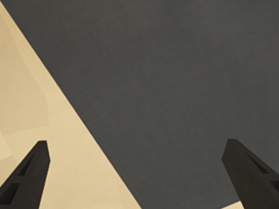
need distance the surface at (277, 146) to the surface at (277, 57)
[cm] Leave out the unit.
9.7

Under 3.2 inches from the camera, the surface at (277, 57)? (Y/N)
N

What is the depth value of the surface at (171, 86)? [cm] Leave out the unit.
17.6

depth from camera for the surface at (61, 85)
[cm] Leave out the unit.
15.5

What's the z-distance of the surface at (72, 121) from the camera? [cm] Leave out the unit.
17.4

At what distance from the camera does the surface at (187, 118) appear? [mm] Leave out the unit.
197

